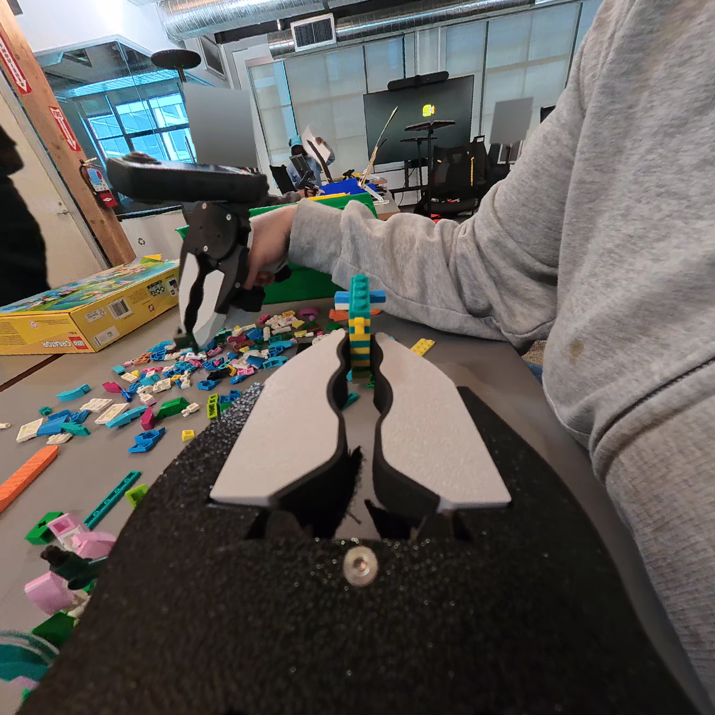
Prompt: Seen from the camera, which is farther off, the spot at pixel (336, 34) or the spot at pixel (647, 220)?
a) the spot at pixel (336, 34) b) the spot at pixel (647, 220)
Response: a

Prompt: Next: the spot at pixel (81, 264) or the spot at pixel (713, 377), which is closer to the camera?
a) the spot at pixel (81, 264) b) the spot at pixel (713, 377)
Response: b

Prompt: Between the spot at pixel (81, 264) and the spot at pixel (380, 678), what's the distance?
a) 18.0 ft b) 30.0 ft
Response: a

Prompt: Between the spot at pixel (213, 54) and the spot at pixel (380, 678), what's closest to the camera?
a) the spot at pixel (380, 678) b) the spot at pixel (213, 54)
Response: a

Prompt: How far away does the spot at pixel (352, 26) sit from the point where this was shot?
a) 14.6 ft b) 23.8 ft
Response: a

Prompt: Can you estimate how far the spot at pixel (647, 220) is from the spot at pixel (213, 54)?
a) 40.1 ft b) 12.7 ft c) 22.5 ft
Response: c

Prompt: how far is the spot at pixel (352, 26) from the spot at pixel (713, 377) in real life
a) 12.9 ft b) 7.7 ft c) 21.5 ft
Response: c

